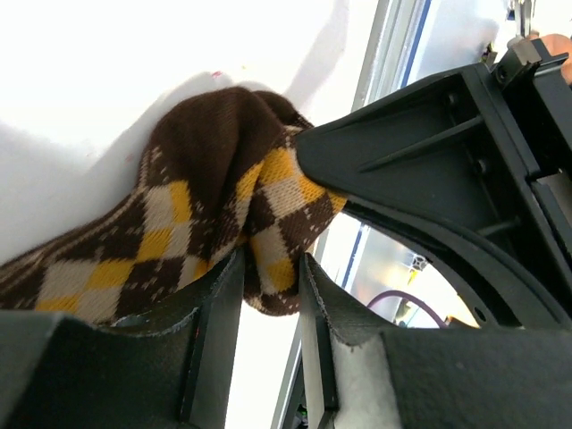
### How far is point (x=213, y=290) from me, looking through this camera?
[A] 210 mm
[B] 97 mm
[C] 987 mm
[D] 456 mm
B

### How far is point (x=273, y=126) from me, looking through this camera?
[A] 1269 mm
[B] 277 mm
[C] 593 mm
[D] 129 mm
D

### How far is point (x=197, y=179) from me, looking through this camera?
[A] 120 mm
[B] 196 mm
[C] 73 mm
A

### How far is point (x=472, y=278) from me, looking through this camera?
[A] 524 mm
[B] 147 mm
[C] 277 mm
B

